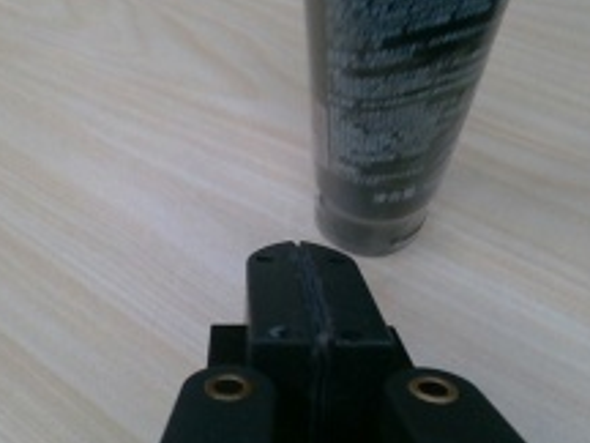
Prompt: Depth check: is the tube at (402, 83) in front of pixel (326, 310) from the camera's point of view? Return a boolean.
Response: false

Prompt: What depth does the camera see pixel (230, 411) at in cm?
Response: 6.8cm

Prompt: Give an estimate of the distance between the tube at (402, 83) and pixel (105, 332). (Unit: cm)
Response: 11.7cm

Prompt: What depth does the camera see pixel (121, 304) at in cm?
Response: 19.0cm

